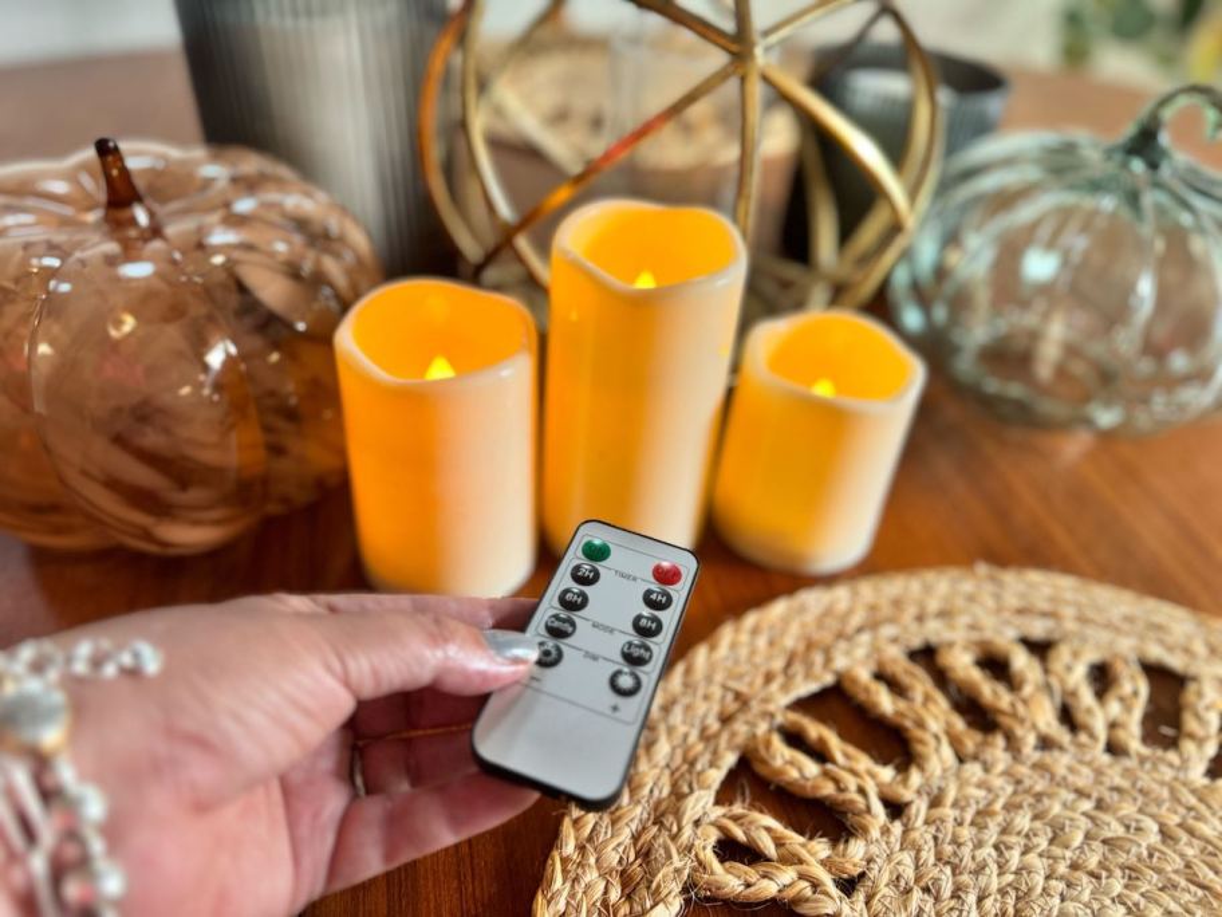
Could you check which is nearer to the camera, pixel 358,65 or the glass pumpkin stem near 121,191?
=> glass pumpkin stem near 121,191
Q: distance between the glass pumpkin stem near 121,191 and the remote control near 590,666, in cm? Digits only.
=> 25.3
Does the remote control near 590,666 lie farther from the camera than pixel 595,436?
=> No.
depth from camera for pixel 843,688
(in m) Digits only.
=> 0.506
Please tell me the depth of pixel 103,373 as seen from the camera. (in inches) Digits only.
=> 18.4
